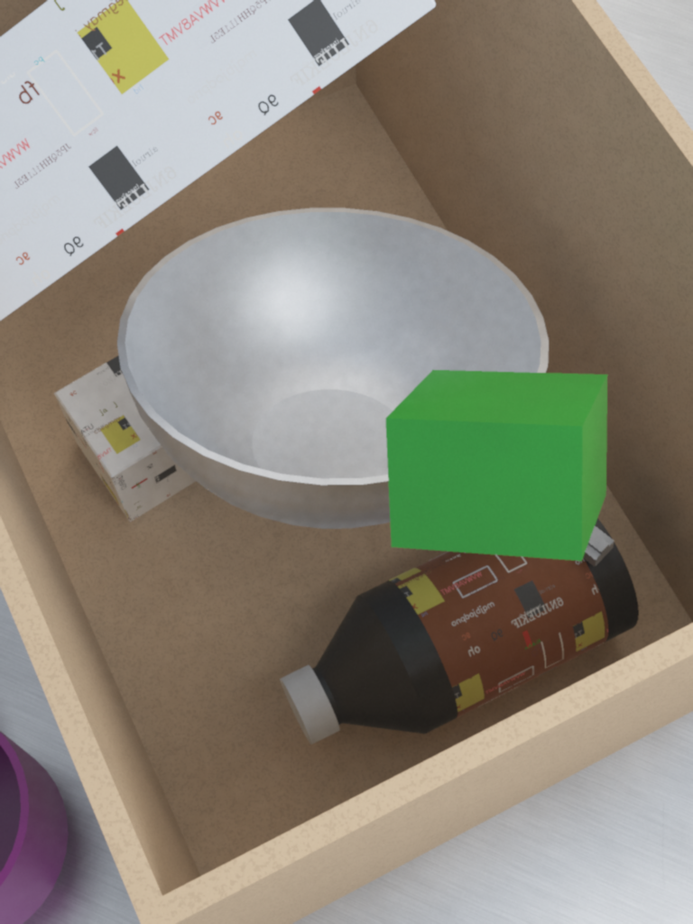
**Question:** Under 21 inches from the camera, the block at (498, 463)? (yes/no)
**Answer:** Yes

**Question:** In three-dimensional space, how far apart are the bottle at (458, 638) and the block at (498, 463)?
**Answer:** 6.1 inches

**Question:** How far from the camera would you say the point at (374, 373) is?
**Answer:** 22.3 inches

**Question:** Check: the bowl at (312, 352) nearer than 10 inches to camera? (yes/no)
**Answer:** No

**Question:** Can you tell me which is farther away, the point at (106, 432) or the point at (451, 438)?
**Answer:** The point at (106, 432)

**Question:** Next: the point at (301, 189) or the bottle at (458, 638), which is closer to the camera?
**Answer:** The bottle at (458, 638)

